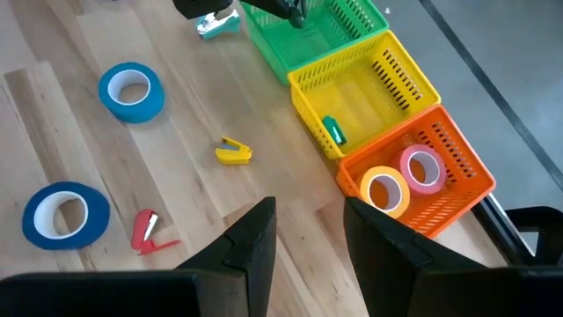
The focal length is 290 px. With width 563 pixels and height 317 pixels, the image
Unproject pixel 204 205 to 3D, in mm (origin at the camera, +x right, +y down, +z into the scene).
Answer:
(-89, 50, 307)

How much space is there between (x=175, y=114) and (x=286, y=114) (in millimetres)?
131

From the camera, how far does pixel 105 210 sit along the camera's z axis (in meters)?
0.278

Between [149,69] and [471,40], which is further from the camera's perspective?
[471,40]

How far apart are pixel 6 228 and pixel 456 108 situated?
1.710m

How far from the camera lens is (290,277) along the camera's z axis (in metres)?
0.302

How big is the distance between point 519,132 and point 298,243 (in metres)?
1.741

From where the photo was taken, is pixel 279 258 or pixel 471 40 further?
pixel 471 40

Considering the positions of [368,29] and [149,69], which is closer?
[149,69]

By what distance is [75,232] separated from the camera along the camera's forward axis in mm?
255

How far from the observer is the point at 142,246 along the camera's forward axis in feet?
0.887

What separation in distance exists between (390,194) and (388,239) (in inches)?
11.06

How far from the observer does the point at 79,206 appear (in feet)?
0.932

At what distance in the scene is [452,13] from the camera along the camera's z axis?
168.2cm

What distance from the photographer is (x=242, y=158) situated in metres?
0.312

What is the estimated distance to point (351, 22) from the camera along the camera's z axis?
1.277ft

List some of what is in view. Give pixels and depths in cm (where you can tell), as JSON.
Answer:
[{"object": "yellow basket", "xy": [369, 84], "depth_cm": 38.6}, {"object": "yellow tape", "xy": [379, 191], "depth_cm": 34.0}, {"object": "green stapler", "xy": [332, 130]}, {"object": "orange basket", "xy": [457, 151], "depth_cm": 33.1}, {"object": "pink tape", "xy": [422, 167], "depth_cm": 35.1}]

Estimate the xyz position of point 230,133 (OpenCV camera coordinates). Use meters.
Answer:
(-0.067, -0.030, 0.335)
